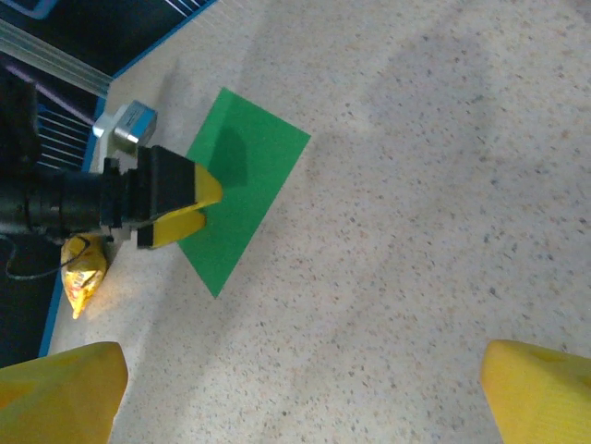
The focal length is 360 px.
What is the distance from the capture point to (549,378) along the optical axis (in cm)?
6.9

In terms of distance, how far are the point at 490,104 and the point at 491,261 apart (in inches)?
4.08

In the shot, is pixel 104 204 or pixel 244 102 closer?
pixel 104 204

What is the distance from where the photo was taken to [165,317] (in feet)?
1.380

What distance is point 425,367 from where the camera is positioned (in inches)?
8.86

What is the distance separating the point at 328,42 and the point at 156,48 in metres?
0.423

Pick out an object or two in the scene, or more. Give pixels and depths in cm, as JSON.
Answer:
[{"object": "small blue-and-white box", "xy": [125, 125], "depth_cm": 33.2}, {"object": "yellow-orange snack packet", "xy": [83, 272], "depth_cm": 49.6}, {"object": "paper", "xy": [248, 181], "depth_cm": 37.9}]

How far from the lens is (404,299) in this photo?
243 mm

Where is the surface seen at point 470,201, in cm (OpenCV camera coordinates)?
(11.1, -1.6, 23.1)

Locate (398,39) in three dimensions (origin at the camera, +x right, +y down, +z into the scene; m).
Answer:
(0.084, -0.154, 0.297)

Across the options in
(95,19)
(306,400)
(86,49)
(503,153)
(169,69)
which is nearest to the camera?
(503,153)

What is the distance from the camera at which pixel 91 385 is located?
0.081m

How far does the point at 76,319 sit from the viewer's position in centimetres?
58.9

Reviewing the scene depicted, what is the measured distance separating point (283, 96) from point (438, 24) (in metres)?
0.160

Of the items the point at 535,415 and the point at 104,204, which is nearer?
the point at 535,415

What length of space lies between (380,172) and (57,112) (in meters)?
0.767

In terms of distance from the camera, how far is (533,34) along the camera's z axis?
22.9cm

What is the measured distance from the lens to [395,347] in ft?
0.788
